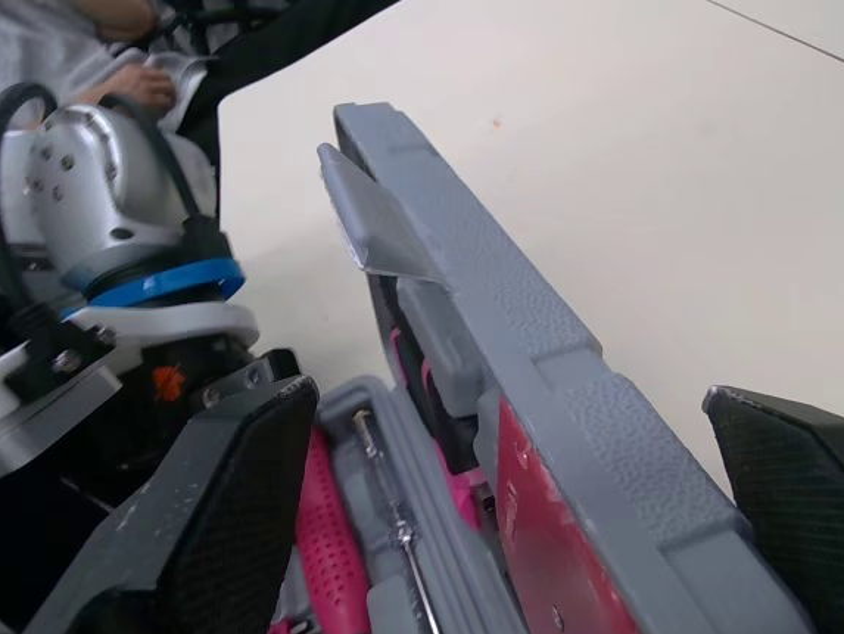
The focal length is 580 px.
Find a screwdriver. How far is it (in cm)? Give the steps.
Position in the image: (333, 568)
Edges: (305, 578), (363, 563)
Size in pixels = sqrt((363 - 305)^2 + (578 - 563)^2) = 60 px
Real size: about 2.3 cm
Depth = focal length * real size / size in pixels = 580 * 2.3 / 60 = 22.2 cm
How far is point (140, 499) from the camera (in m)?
0.063
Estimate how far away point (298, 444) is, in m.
0.090
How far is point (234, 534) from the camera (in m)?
0.067
